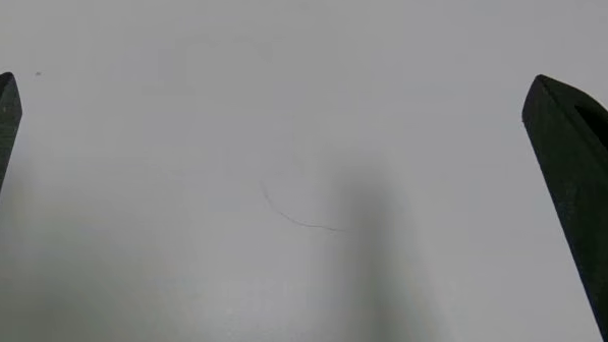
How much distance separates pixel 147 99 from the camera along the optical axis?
0.190 m

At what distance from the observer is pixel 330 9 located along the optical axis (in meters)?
0.217

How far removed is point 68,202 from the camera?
6.76 inches

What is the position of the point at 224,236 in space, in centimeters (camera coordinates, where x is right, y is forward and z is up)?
(-2.1, 17.4, -1.7)

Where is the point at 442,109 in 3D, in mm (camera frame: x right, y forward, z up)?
(41, 204, 19)

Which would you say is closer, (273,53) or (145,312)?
(145,312)

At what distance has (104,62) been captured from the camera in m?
0.194

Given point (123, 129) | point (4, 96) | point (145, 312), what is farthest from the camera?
point (123, 129)

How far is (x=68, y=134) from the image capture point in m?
0.181

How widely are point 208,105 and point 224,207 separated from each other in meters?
0.033

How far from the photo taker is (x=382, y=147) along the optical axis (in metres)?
0.195

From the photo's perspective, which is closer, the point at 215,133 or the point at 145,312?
the point at 145,312

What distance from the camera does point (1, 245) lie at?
16.3 centimetres

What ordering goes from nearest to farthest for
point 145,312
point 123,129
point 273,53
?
point 145,312, point 123,129, point 273,53

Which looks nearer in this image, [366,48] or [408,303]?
[408,303]

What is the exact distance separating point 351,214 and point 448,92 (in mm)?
53

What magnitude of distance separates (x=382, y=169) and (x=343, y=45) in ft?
0.147

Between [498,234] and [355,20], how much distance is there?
80 mm

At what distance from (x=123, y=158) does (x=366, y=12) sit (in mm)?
94

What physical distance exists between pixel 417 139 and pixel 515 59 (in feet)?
0.156

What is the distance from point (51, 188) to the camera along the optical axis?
0.566 feet

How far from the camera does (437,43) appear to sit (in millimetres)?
216

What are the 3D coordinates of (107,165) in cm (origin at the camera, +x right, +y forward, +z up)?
(-5.5, 17.8, 0.1)
